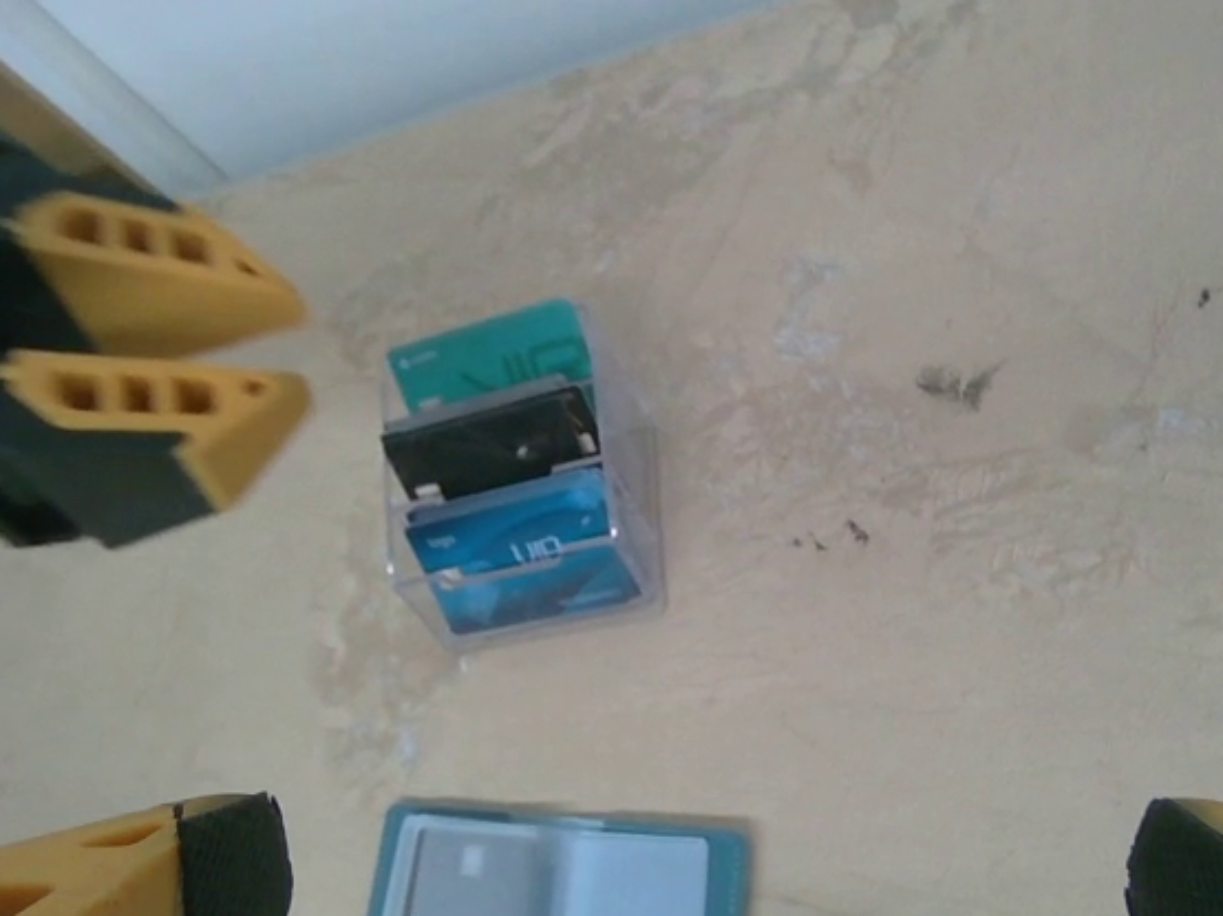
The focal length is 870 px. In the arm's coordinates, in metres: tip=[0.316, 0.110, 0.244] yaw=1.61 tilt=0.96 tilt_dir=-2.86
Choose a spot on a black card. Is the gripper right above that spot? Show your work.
Black card: at (491, 442)
Going straight down, the gripper lands at: (931, 907)
Offset right in the picture ~ -0.152 m
Offset up in the picture ~ 0.175 m
Picture right, in the arm's axes = (cos(yaw), sin(yaw)) = (cos(1.61), sin(1.61)) = (-0.039, 0.999)
Picture up, in the arm's axes = (-sin(yaw), cos(yaw)) = (-0.999, -0.039)
Move = offset right * picture right + offset up * picture up = -0.152 * (-0.039, 0.999) + 0.175 * (-0.999, -0.039) = (-0.169, -0.159) m
New position = tip + move = (0.316, 0.110) + (-0.169, -0.159) = (0.147, -0.049) m
Distance to move = sqrt((-0.169)**2 + (-0.159)**2) = 0.232 m
Lined up (within 0.02 m)? 0.232 >= 0.02, so no
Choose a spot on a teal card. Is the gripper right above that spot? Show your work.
Teal card: at (491, 354)
Going straight down, the gripper lands at: (931, 907)
Offset right in the picture ~ -0.152 m
Offset up in the picture ~ 0.213 m
Picture right, in the arm's axes = (cos(yaw), sin(yaw)) = (cos(1.61), sin(1.61)) = (-0.039, 0.999)
Picture up, in the arm's axes = (-sin(yaw), cos(yaw)) = (-0.999, -0.039)
Move = offset right * picture right + offset up * picture up = -0.152 * (-0.039, 0.999) + 0.213 * (-0.999, -0.039) = (-0.207, -0.160) m
New position = tip + move = (0.316, 0.110) + (-0.207, -0.160) = (0.109, -0.050) m
Distance to move = sqrt((-0.207)**2 + (-0.160)**2) = 0.262 m
Lined up (within 0.02 m)? 0.262 >= 0.02, so no
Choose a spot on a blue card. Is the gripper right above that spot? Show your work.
Blue card: at (526, 563)
Going straight down, the gripper lands at: (931, 907)
Offset right in the picture ~ -0.146 m
Offset up in the picture ~ 0.131 m
Picture right, in the arm's axes = (cos(yaw), sin(yaw)) = (cos(1.61), sin(1.61)) = (-0.039, 0.999)
Picture up, in the arm's axes = (-sin(yaw), cos(yaw)) = (-0.999, -0.039)
Move = offset right * picture right + offset up * picture up = -0.146 * (-0.039, 0.999) + 0.131 * (-0.999, -0.039) = (-0.125, -0.151) m
New position = tip + move = (0.316, 0.110) + (-0.125, -0.151) = (0.191, -0.041) m
Distance to move = sqrt((-0.125)**2 + (-0.151)**2) = 0.196 m
Lined up (within 0.02 m)? 0.196 >= 0.02, so no
